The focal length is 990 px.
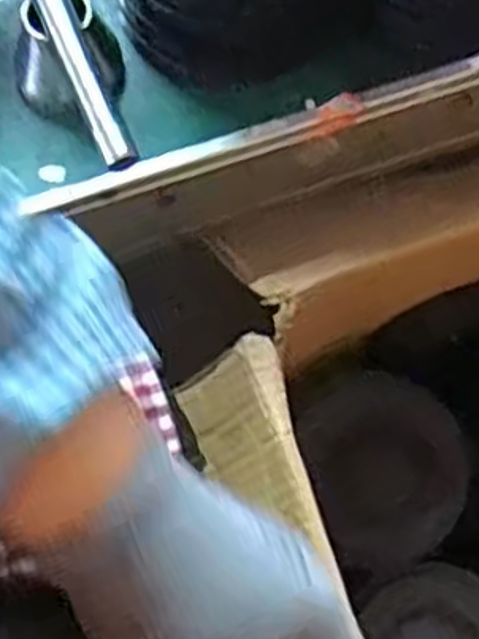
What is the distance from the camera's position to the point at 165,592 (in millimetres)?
297

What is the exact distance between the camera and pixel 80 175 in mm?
543

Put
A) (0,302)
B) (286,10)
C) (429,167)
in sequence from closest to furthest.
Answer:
(0,302)
(286,10)
(429,167)

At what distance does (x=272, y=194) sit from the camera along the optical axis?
2.324 ft

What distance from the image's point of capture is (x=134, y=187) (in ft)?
1.81

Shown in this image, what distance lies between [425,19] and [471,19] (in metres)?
0.04

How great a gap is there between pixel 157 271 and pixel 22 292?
1.377 feet

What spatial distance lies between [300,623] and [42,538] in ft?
0.28

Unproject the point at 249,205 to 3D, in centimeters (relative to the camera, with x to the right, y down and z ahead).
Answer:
(0.7, -8.3, 70.9)

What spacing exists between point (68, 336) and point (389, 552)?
0.40 m

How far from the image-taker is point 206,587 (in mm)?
302

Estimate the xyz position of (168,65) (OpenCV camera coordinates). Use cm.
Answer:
(-4.0, -14.5, 55.4)

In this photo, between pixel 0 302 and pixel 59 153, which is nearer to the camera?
pixel 0 302

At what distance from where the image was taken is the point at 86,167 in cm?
54.6

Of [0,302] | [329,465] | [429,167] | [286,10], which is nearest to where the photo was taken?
[0,302]

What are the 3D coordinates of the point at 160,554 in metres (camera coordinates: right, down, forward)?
(-0.024, 0.070, 0.298)

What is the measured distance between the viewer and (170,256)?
0.69 m

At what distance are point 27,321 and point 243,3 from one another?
312 mm

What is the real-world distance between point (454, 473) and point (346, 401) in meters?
0.08

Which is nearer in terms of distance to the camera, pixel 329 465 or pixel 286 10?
pixel 286 10

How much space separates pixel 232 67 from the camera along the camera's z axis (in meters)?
0.55

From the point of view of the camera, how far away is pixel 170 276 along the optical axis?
27.20 inches
